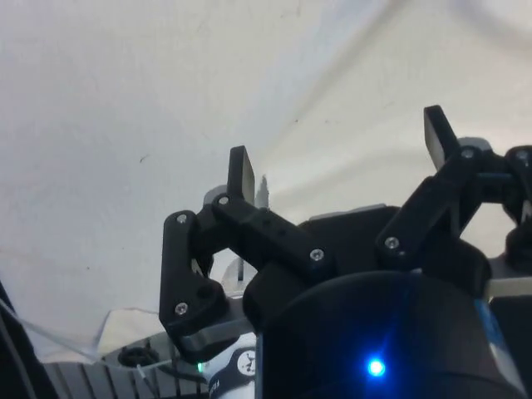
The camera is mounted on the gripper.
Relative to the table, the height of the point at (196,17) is 0 mm.
